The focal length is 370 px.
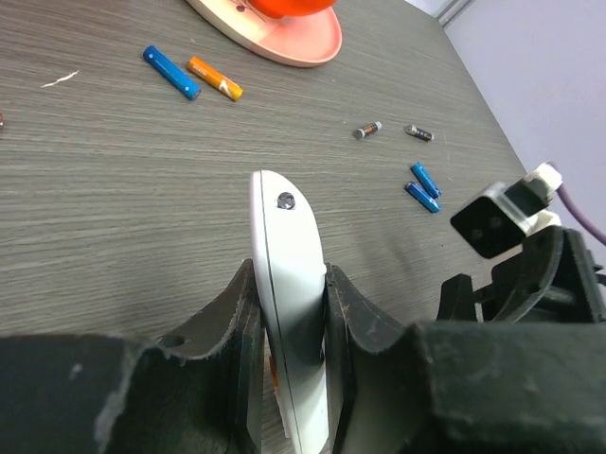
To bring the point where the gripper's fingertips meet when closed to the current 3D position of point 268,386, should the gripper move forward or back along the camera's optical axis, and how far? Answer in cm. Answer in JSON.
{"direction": "forward", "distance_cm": 5.1}

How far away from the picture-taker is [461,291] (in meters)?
0.24

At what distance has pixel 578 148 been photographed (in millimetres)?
594

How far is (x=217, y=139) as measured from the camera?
0.26m

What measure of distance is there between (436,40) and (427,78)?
0.18 meters

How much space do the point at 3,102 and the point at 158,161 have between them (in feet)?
0.25

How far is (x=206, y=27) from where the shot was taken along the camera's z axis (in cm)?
30.4

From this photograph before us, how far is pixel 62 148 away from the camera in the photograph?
0.629 ft

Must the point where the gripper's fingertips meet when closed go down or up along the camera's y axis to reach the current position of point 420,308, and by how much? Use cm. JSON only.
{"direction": "down", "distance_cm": 4.7}

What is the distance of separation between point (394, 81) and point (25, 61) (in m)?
0.39

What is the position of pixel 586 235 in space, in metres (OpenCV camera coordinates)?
(0.451, 0.010, 0.586)

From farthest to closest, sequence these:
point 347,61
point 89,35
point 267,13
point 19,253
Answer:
point 347,61 > point 267,13 > point 89,35 > point 19,253

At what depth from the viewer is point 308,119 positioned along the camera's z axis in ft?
1.07

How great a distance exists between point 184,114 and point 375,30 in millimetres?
377

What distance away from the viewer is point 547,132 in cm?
62.4

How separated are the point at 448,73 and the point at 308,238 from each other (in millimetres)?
628

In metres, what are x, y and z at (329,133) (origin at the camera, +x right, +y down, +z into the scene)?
(0.023, -0.086, 0.337)

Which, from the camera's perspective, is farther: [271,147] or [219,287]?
[271,147]

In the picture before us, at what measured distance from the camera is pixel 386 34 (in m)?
0.53

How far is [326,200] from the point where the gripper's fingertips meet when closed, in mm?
152

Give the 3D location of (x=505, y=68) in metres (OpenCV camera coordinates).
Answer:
(0.368, -0.294, 0.672)

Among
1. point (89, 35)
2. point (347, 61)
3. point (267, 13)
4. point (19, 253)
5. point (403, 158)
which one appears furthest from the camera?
point (347, 61)

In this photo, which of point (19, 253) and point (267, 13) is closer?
point (19, 253)

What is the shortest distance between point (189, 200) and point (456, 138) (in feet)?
1.37

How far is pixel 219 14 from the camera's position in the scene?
0.30 m

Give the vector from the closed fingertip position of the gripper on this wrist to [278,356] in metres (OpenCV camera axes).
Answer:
(-0.004, 0.021, -0.036)

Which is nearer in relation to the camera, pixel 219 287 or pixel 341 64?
pixel 219 287
